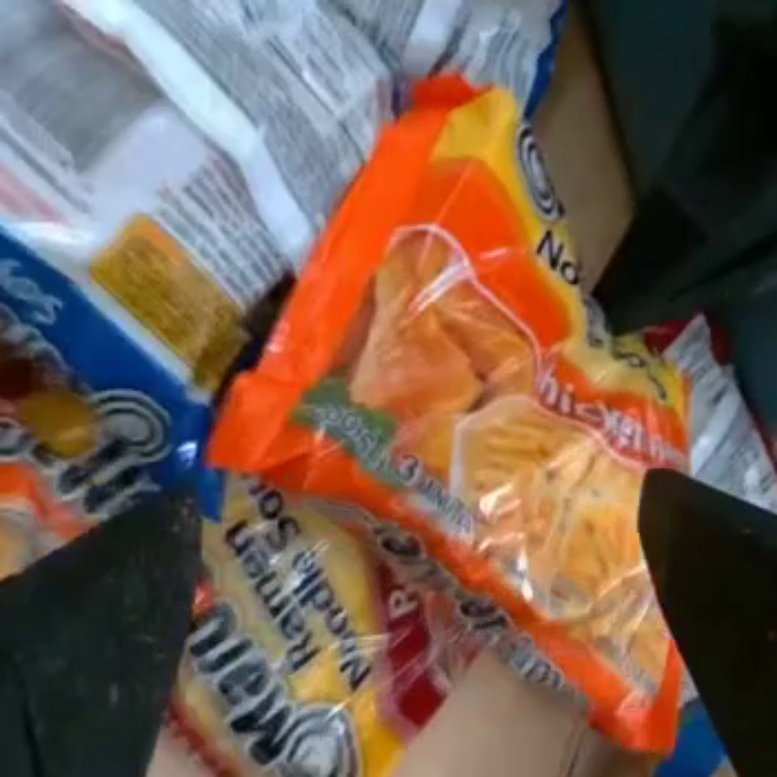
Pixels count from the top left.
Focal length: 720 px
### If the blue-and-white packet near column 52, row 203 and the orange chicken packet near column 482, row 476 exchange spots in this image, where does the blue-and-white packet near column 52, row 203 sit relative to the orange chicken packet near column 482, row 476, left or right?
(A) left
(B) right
B

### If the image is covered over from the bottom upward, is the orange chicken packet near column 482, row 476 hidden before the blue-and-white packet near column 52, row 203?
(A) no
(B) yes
B

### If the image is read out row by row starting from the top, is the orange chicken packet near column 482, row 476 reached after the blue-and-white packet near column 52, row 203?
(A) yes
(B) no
A

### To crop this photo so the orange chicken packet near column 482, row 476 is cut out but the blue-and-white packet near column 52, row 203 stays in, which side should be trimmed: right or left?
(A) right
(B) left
A

